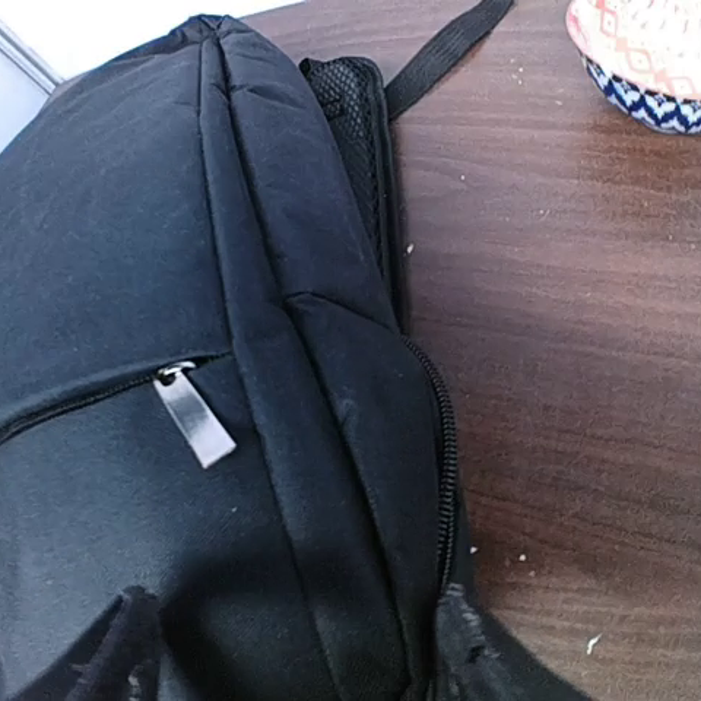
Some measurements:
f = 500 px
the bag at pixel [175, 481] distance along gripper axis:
19mm
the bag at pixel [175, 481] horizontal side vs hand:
left
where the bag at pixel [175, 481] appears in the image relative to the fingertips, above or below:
above
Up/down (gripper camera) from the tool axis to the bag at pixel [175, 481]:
up
